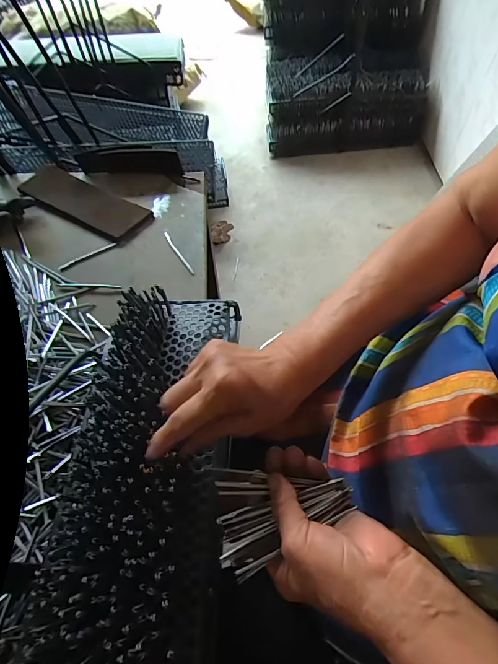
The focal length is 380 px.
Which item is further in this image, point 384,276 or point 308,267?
point 308,267

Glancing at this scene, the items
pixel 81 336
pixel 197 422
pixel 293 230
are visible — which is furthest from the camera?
pixel 293 230

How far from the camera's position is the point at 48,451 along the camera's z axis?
0.429 metres

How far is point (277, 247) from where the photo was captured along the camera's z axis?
50.16 inches

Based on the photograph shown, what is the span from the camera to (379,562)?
0.240m

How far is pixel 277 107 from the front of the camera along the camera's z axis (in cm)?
143.5

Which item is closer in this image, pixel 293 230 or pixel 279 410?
pixel 279 410

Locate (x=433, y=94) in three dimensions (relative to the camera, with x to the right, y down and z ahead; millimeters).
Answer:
(673, -865, 1380)

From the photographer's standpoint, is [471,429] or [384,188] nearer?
[471,429]

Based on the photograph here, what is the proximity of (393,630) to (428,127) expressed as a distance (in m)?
1.675

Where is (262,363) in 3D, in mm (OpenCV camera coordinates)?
(11, 26, 304)

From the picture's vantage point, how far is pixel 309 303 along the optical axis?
1171mm

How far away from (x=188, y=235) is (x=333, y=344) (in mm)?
396

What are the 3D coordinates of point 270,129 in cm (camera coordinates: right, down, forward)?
(8.7, -79.7, 149.3)

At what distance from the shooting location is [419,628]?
215mm

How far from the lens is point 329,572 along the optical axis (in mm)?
240

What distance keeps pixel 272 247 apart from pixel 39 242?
2.497 feet

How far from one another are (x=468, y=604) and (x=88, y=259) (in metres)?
0.622

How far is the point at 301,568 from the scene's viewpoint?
251 mm

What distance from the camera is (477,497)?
0.226m

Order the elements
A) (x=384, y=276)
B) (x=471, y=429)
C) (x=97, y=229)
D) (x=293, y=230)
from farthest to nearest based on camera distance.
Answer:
1. (x=293, y=230)
2. (x=97, y=229)
3. (x=384, y=276)
4. (x=471, y=429)

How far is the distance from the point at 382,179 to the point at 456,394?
1.412 metres

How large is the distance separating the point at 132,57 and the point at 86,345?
3.741 feet
